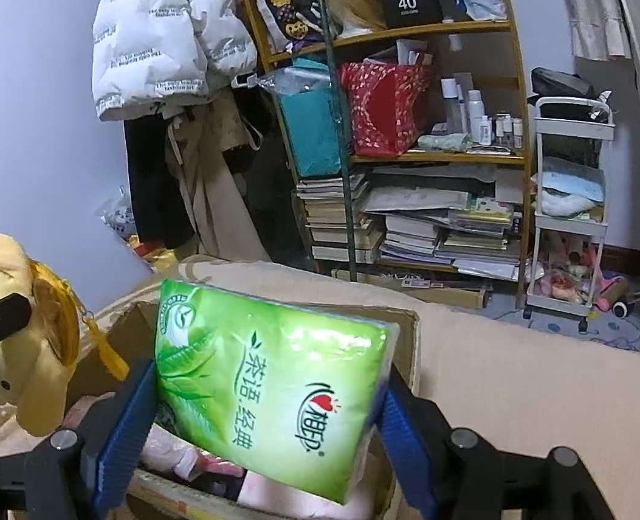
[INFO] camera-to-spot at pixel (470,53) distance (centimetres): 93.4
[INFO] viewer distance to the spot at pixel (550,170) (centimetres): 78.8
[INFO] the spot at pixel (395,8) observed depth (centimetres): 75.5
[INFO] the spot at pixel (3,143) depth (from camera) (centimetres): 84.0
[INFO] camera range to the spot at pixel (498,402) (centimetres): 28.8
